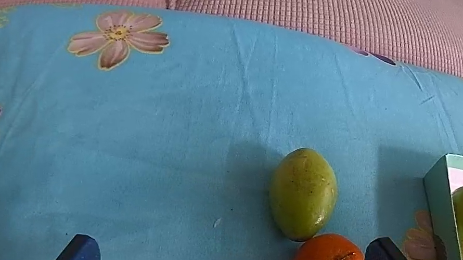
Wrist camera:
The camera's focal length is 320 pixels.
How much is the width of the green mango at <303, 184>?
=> Around 4.3 cm
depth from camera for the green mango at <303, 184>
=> Around 16.2 cm
